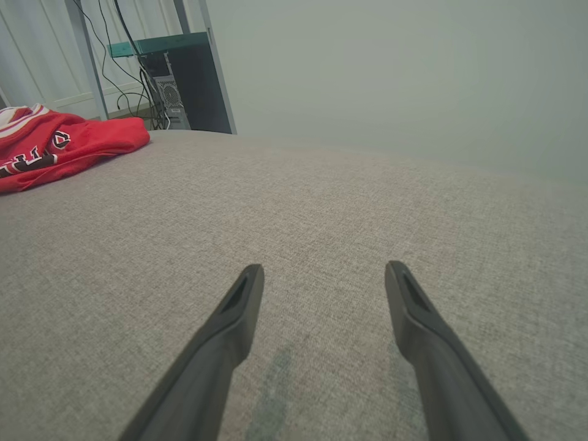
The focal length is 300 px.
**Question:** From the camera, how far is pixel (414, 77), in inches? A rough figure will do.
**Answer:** 21 in

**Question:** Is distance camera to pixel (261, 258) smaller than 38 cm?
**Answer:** yes

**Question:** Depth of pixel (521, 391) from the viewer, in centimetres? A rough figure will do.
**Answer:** 9 cm

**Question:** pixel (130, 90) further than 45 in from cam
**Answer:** yes

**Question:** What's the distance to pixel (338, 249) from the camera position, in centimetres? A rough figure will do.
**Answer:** 17 cm

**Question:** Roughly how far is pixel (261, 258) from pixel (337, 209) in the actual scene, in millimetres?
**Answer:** 67 mm

